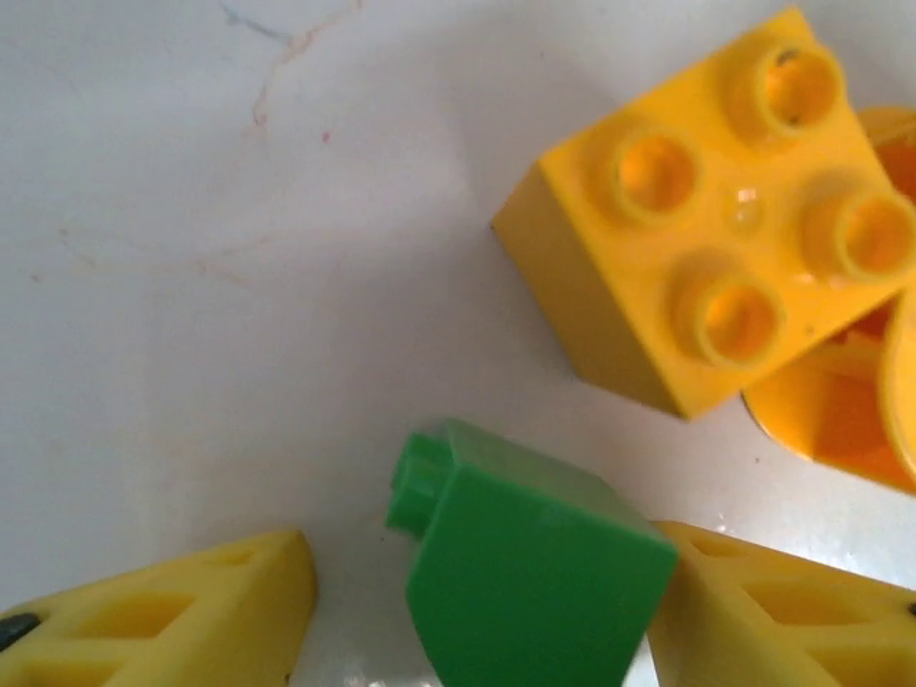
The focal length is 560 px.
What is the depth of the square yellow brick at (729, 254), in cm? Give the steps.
Actual size ≈ 3.1 cm
Edge pixels: (637, 101), (792, 358)
Apparent size = sqrt((792 - 637)^2 + (358 - 101)^2) = 300 px
Distance from the camera = focal length * actual size / apparent size = 560 * 3.1 / 300 = 5.8 cm
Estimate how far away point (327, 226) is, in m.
0.092
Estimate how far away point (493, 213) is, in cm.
9.4
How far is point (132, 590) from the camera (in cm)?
7.0
